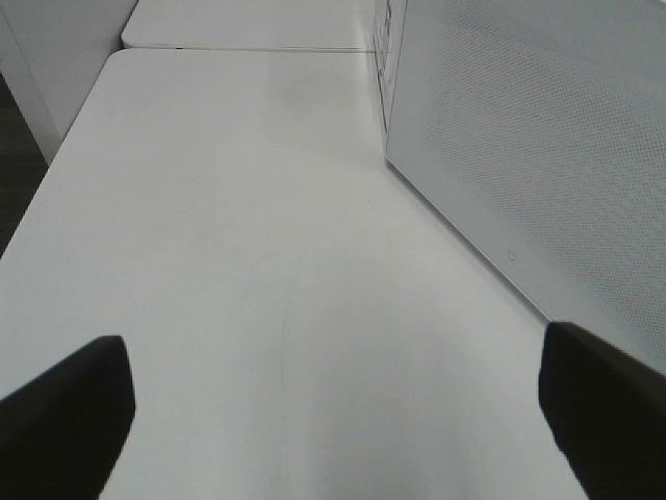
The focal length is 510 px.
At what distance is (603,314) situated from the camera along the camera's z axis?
0.37 m

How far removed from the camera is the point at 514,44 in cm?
34.2

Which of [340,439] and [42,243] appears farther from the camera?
[42,243]

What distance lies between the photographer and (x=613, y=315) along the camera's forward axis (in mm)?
357

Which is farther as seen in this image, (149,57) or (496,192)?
(149,57)

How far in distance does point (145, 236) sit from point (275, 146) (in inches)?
6.91

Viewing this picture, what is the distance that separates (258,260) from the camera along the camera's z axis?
1.517 feet

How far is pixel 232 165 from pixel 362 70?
0.24 meters

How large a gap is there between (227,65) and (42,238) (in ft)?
1.08

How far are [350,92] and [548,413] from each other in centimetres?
57.1

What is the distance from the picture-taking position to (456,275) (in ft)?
1.51

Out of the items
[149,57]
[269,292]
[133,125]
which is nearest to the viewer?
[269,292]

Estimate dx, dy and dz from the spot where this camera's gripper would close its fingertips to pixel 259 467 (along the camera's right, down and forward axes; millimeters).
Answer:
(-48, 128, 224)

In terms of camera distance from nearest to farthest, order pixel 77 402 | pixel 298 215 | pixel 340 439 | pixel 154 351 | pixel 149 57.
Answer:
pixel 77 402
pixel 340 439
pixel 154 351
pixel 298 215
pixel 149 57

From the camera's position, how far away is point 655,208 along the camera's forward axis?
30.0cm

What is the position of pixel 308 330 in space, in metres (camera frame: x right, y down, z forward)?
(-0.018, 0.084, 0.416)

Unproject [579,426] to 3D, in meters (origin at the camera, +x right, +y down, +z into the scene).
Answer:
(0.050, 0.040, 0.105)

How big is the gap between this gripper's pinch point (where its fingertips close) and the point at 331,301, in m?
0.32

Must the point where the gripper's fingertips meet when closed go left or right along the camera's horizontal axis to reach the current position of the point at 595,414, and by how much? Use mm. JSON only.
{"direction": "right", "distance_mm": 51}

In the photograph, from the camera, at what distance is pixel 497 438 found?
14.33 inches

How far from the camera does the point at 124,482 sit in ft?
1.10

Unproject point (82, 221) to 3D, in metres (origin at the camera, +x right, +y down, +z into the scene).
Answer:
(-0.233, -0.006, 0.486)

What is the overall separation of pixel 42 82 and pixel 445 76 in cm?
39.7

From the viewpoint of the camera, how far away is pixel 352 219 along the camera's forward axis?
0.50m

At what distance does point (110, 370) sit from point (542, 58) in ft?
1.03

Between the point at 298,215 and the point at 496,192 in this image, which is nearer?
the point at 496,192

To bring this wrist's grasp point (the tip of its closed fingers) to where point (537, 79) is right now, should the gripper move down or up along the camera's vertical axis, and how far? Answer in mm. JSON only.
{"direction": "up", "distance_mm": 128}
